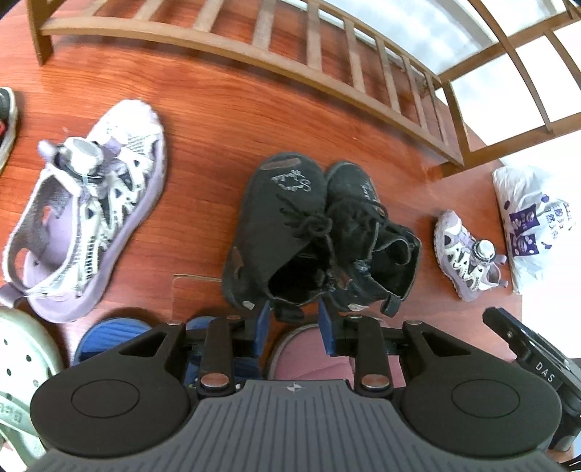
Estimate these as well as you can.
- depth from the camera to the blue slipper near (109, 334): 6.4 in
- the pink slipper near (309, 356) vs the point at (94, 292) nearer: The point at (94, 292)
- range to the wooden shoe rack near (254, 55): 9.3 in
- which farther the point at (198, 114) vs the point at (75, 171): The point at (198, 114)
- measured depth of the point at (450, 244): 15.5 in
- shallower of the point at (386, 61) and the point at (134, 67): The point at (134, 67)
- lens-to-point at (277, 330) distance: 10.0 in
